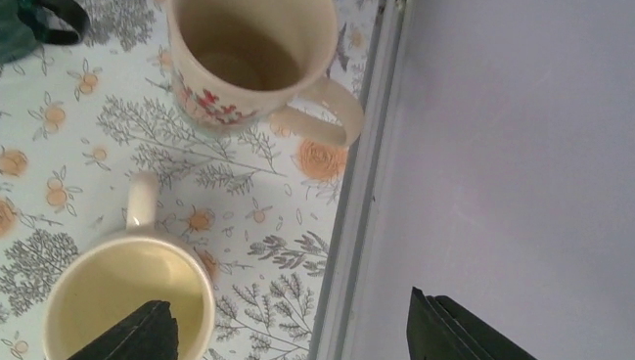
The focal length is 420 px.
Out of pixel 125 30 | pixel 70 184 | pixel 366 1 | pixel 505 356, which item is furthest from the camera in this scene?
pixel 366 1

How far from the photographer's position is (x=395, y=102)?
0.449 meters

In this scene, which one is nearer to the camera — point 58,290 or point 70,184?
point 58,290

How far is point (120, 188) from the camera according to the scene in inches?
12.12

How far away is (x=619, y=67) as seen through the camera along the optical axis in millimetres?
237

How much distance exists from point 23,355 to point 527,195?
34.8 cm

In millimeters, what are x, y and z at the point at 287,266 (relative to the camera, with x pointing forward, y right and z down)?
(349, -26, 72)

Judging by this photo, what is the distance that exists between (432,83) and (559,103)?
5.84 inches

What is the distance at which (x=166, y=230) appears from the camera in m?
0.316

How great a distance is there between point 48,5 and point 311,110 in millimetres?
211

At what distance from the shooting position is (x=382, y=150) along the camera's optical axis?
436 mm

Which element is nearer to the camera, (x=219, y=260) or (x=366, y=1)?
(x=219, y=260)

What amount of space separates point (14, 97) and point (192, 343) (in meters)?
0.217

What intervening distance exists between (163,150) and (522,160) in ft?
0.850

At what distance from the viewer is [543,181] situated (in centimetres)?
26.4

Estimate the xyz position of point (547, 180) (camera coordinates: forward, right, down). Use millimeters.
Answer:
(261, 138, 0)

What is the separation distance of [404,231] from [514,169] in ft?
0.410

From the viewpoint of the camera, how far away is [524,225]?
0.878 ft

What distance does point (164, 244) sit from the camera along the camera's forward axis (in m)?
0.236

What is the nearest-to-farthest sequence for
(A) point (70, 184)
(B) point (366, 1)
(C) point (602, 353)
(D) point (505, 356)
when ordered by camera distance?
(D) point (505, 356), (C) point (602, 353), (A) point (70, 184), (B) point (366, 1)

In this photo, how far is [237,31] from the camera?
29.7 centimetres

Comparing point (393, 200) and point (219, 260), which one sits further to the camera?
point (393, 200)

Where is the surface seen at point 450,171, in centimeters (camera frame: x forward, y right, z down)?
(34.9, 10.8, -0.7)
